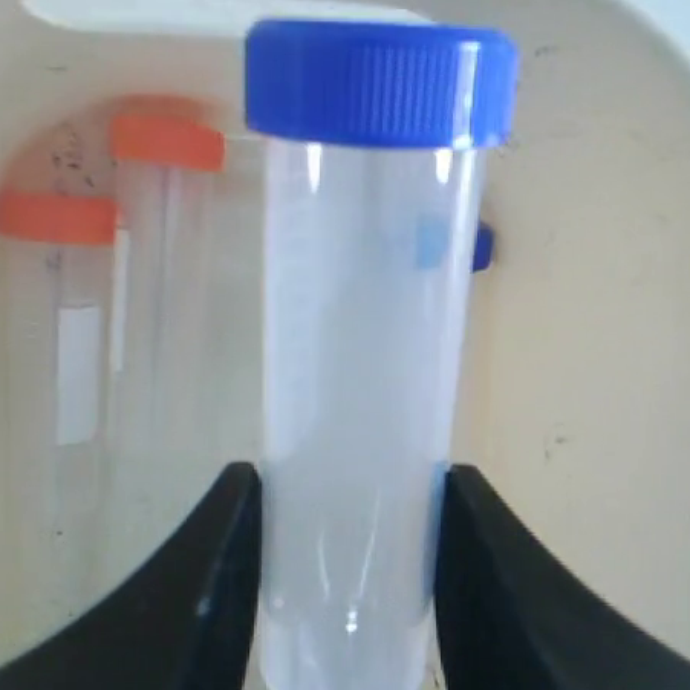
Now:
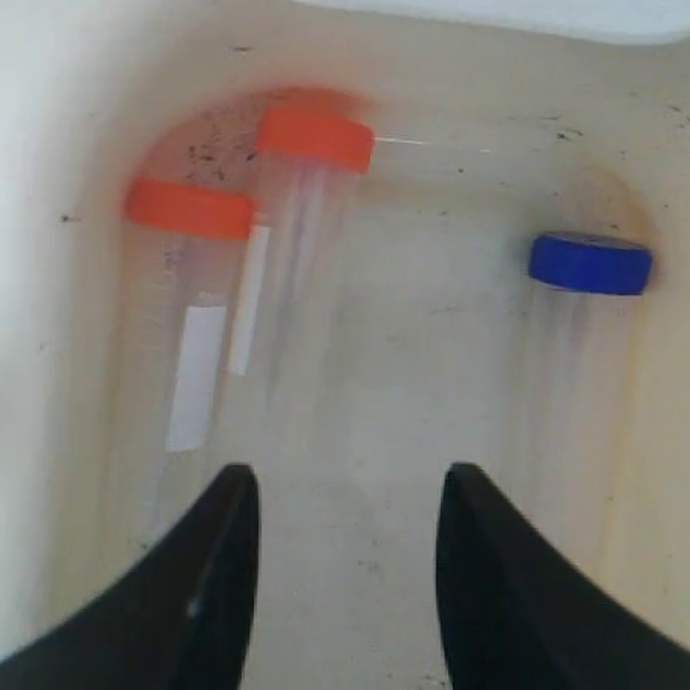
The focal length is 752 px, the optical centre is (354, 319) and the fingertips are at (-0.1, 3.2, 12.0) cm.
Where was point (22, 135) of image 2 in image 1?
out of view
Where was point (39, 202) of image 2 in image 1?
out of view
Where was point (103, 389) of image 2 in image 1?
out of view
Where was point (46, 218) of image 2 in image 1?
out of view
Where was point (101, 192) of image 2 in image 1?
out of view
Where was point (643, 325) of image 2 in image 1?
[490, 296]
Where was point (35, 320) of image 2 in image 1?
out of view
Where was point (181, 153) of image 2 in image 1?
[45, 162]
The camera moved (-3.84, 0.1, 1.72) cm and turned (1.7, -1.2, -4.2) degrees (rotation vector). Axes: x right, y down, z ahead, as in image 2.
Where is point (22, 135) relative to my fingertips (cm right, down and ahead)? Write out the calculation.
Same point in image 1: out of view, so can't triangulate
Depth ≈ 13.7 cm
Right of the camera = (x - centre x) * depth / focal length = (22 - 354) * 13.7 / 752 = -6.0 cm
Down from the camera = (y - centre y) * depth / focal length = (135 - 319) * 13.7 / 752 = -3.4 cm
From the fingertips = (right, down, depth) - fingertips = (-6.0, -3.4, 13.7) - (-0.1, 3.2, 12.0) = (-5.9, -6.6, 1.7) cm
Between the fingers? no
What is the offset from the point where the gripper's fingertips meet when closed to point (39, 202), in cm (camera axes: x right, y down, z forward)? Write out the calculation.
Same point in image 1: out of view, so can't triangulate
Depth ≈ 15.7 cm
Right of the camera = (x - centre x) * depth / focal length = (39 - 354) * 15.7 / 752 = -6.6 cm
Down from the camera = (y - centre y) * depth / focal length = (202 - 319) * 15.7 / 752 = -2.4 cm
From the fingertips = (right, down, depth) - fingertips = (-6.6, -2.4, 15.7) - (-0.1, 3.2, 12.0) = (-6.5, -5.6, 3.7) cm
Between the fingers? no
